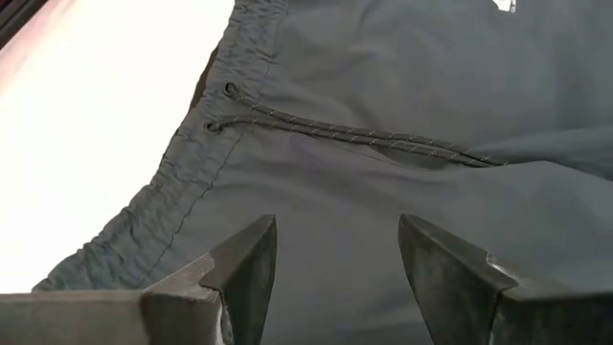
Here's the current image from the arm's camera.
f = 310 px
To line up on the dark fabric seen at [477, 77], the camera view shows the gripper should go up.
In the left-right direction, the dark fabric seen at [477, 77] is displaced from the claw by 148 millimetres to the right.
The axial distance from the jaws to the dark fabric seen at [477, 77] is 210 millimetres.
